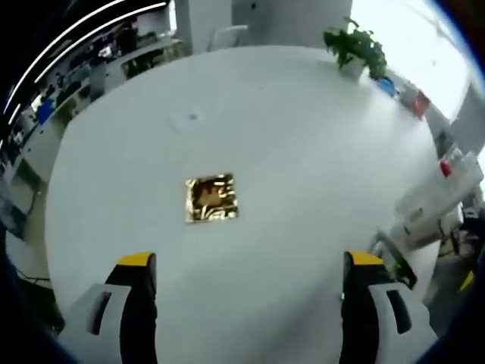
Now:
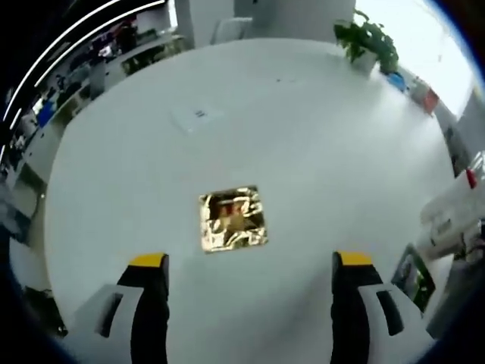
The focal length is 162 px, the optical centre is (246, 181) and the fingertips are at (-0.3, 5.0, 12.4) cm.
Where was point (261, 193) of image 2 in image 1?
[236, 180]
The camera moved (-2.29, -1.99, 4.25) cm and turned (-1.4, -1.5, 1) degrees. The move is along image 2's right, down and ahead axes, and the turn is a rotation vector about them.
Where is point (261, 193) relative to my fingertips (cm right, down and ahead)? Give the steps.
In image 1: (236, 180)
Lens distortion: small
Corrected for the turn = (236, 180) rotated by (1.4, 1.5, -1) degrees = (240, 176)
Shift in x = 240 − 261 = -21 px
Pixels from centre = 240 − 246 = -6 px
Depth = (focal length × move right − pixels from centre × move ahead) ÷ shift = (162 × (-2.29) − (-6) × 4.25) ÷ (-21) = (-370.98 − (-25.5)) ÷ (-21) = -345.48 ÷ (-21) = 16.5 cm
Right of the camera = (x − centre x) × depth ÷ focal length = (261 − 246) × 16.5 ÷ 162 = 1.5 cm
Down from the camera = (y − centre y) × depth ÷ focal length = (193 − 181) × 16.5 ÷ 162 = 1.2 cm
From the fingertips = (right, down, depth) − fingertips = (1.5, 1.2, 16.5) − (-0.3, 5.0, 12.4) = (1.8, -3.8, 4.1) cm
Between the fingers? no
